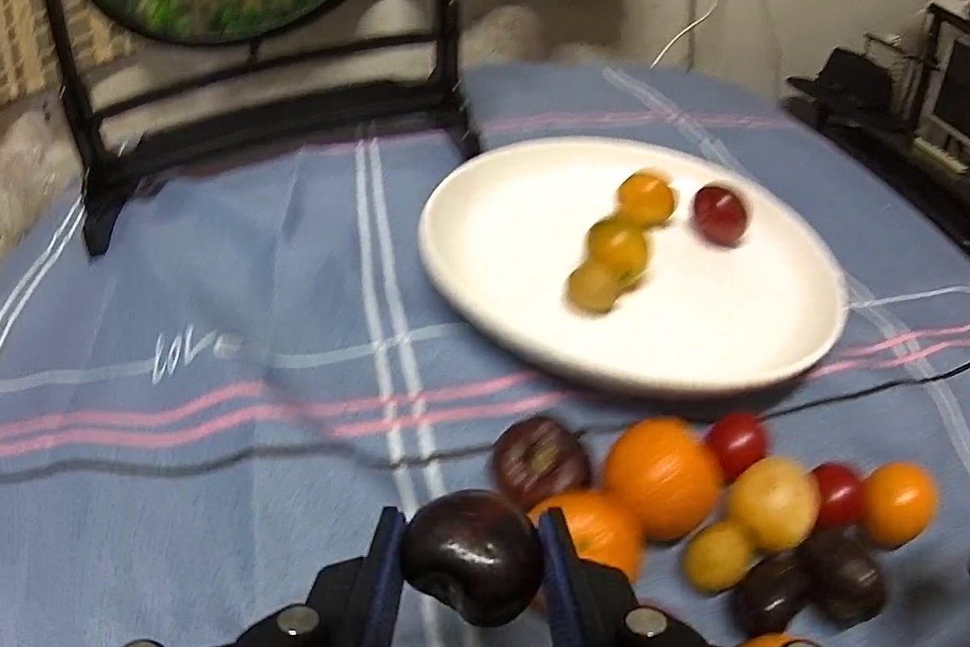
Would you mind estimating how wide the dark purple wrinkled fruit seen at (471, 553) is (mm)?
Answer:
Close to 30 millimetres.
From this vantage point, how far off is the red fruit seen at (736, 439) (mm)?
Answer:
It's 202 millimetres away.
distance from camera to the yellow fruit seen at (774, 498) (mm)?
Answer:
The yellow fruit seen at (774, 498) sits about 173 millimetres away.
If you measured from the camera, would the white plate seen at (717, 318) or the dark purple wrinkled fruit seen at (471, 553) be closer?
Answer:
I'd say the dark purple wrinkled fruit.
